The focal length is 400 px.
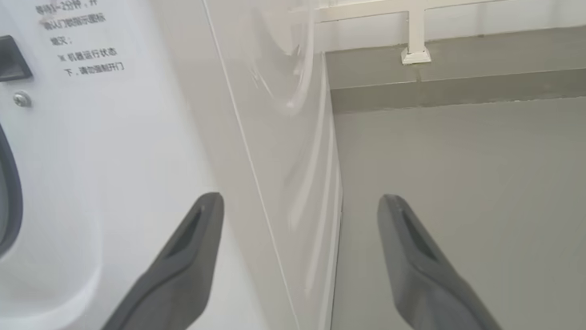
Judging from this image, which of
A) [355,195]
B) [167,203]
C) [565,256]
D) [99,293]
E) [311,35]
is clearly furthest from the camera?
[355,195]

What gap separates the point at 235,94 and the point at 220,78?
0.067 feet

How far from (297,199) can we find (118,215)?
19.6cm

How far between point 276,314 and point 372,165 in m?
0.61

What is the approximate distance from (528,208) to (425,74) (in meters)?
0.46

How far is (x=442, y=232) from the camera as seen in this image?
0.67 m

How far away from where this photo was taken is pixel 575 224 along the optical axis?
623 millimetres

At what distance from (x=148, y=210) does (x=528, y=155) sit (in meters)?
0.79

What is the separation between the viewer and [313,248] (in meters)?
0.46

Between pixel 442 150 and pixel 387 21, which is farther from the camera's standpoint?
pixel 387 21

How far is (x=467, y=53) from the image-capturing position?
1.06 meters

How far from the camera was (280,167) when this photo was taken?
1.079ft

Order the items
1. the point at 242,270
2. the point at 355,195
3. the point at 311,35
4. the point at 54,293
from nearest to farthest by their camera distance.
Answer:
the point at 242,270 < the point at 54,293 < the point at 311,35 < the point at 355,195

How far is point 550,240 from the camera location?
61.0 cm

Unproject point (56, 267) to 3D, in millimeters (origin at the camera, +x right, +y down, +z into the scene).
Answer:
(-184, 80, 301)

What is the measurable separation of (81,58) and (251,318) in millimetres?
187

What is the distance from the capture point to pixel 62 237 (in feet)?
0.91

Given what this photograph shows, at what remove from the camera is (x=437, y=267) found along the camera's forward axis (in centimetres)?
8.1

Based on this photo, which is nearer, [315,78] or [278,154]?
[278,154]

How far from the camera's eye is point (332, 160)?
67.3cm

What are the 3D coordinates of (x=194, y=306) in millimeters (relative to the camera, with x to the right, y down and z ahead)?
(-21, 30, 83)

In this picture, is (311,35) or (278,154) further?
(311,35)

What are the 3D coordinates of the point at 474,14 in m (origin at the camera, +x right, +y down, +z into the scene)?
(0.492, -0.406, 1.070)
